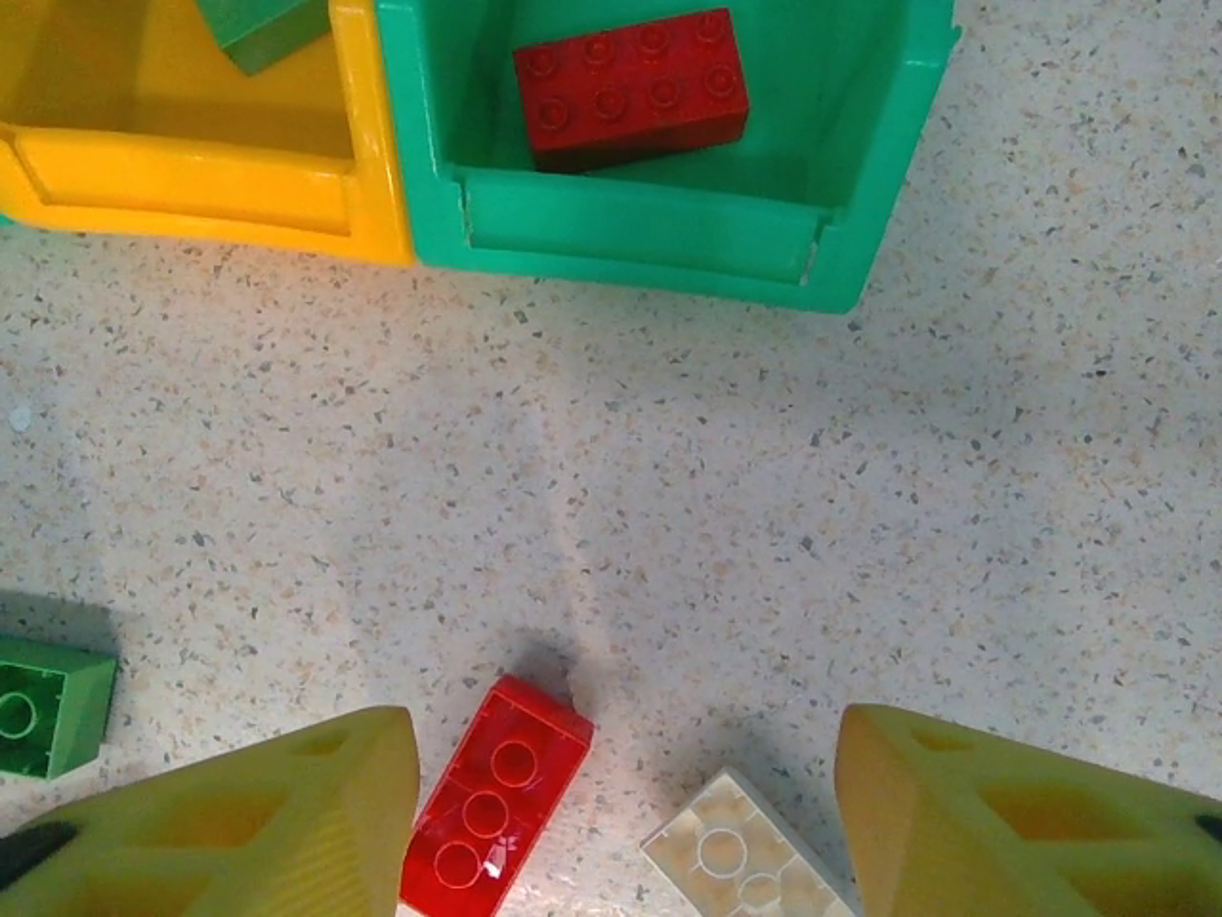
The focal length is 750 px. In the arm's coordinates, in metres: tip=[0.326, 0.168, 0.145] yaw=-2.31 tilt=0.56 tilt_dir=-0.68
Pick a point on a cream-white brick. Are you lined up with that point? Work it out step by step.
Cream-white brick: at (745, 851)
Spot straight below the gripper: (640, 623)
Offset right in the picture ≈ 0.028 m
Offset up in the picture ≈ -0.059 m
Picture right, in the arm's axes = (cos(yaw), sin(yaw)) = (cos(-2.31), sin(-2.31)) = (-0.674, -0.739)
Picture up, in the arm's axes = (-sin(yaw), cos(yaw)) = (0.739, -0.674)
Move = offset right * picture right + offset up * picture up = 0.028 * (-0.674, -0.739) + (-0.059) * (0.739, -0.674) = (-0.062, 0.019) m
Goal = tip + move = (0.326, 0.168) + (-0.062, 0.019) = (0.264, 0.187) m
Distance to move = sqrt((-0.062)^2 + 0.019^2) = 0.065 m
Lined up (within 0.02 m)? 0.065 >= 0.02, so no
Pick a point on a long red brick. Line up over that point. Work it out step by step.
Long red brick: at (631, 86)
Spot straight below the gripper: (640, 623)
Offset right in the picture ≈ -0.001 m
Offset up in the picture ≈ 0.154 m
Picture right, in the arm's axes = (cos(yaw), sin(yaw)) = (cos(-2.31), sin(-2.31)) = (-0.674, -0.739)
Picture up, in the arm's axes = (-sin(yaw), cos(yaw)) = (0.739, -0.674)
Move = offset right * picture right + offset up * picture up = -0.001 * (-0.674, -0.739) + 0.154 * (0.739, -0.674) = (0.114, -0.103) m
Goal = tip + move = (0.326, 0.168) + (0.114, -0.103) = (0.440, 0.065) m
Distance to move = sqrt(0.114^2 + (-0.103)^2) = 0.154 m
Lined up already (within 0.02 m)? 0.154 >= 0.02, so no
